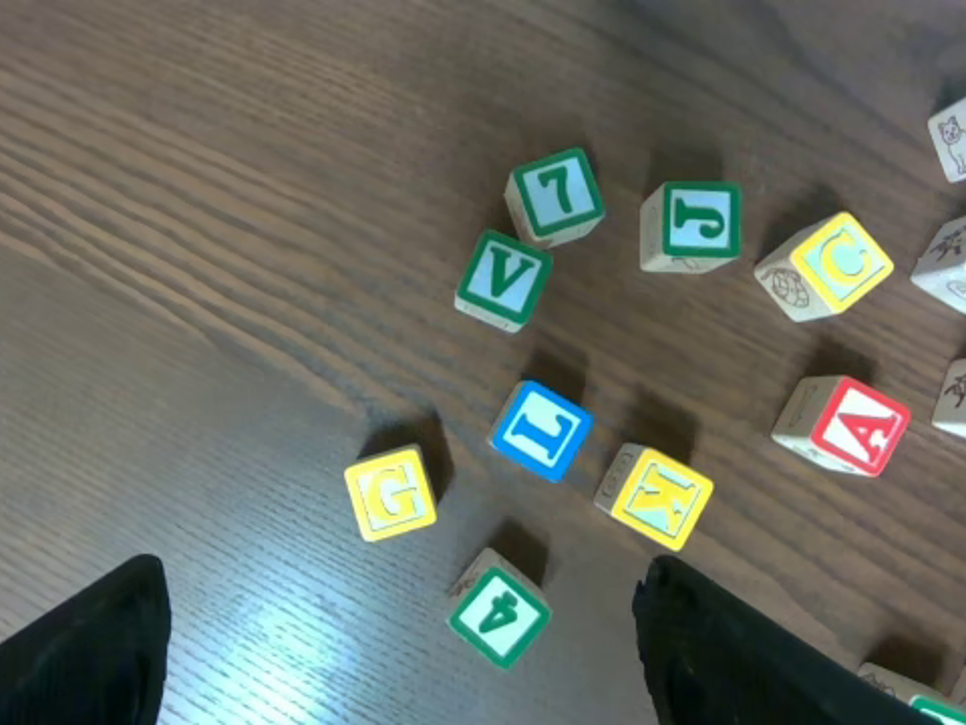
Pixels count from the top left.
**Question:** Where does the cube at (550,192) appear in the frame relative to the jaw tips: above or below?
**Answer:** above

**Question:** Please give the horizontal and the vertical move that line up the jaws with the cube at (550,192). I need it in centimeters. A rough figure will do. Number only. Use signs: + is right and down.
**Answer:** (6, -2)

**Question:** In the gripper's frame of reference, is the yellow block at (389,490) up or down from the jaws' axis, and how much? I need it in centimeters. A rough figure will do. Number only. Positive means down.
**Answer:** 8

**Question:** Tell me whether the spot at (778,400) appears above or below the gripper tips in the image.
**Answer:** above

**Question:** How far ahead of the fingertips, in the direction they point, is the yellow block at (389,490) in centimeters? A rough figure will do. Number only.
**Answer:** 14

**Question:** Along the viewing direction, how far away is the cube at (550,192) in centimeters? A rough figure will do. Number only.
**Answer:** 26

